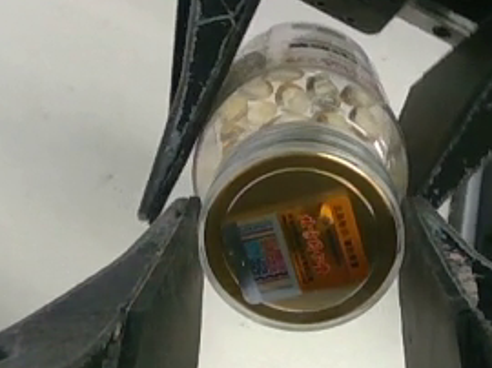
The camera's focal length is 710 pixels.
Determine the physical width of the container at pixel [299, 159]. 4.6 centimeters
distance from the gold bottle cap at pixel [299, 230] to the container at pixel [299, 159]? 1.4 centimeters
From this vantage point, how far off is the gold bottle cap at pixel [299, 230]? 13.5 centimeters
